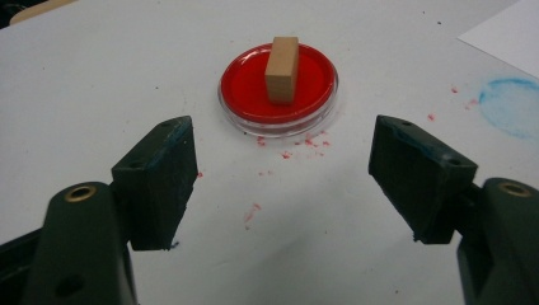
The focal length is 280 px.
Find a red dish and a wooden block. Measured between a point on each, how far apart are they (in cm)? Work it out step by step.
Red dish: pixel (244, 88), depth ~ 18.5 cm
Wooden block: pixel (282, 69), depth ~ 15.6 cm
Offset in the image plane ~ 2.4 cm
Depth offset = 18.5 - 15.6 = 2.9 cm
Distance = sqrt(offset in the image plane**2 + depth offset**2) = sqrt(2.4**2 + 2.9**2) = 3.8 cm
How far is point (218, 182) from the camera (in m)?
0.160
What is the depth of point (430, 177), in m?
0.078
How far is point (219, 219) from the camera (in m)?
0.147
